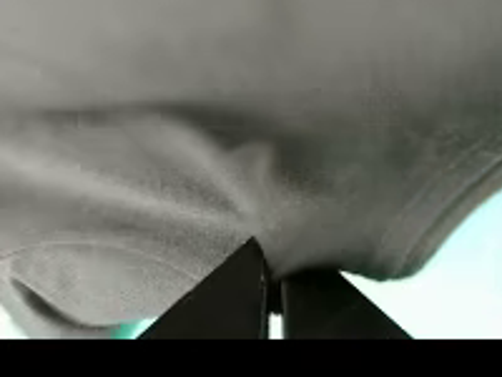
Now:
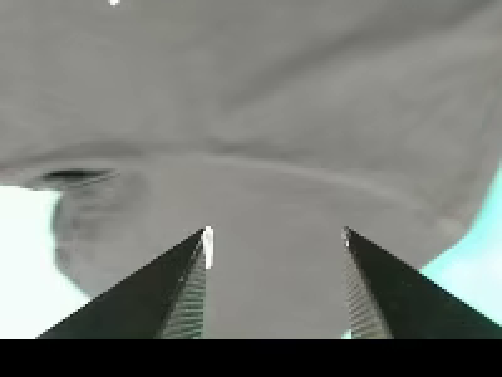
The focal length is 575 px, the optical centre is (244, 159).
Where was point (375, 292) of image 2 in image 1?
on the gripper
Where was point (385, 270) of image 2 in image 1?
on the gripper
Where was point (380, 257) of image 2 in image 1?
on the gripper
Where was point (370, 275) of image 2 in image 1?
on the gripper
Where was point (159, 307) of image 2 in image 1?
on the gripper
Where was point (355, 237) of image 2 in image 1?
on the gripper
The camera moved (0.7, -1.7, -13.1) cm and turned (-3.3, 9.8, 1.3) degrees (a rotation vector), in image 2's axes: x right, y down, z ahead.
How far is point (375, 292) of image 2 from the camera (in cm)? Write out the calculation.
In image 1: it moves with the camera, so can't triangulate
Depth ≈ 12.6 cm
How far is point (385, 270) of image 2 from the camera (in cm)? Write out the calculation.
In image 1: it moves with the camera, so can't triangulate
Depth ≈ 13.2 cm
